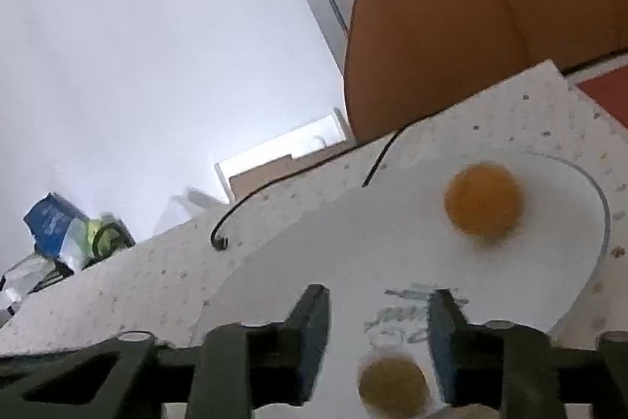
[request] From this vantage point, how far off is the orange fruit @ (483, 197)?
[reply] 27.5 centimeters
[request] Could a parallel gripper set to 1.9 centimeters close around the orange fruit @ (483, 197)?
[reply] no
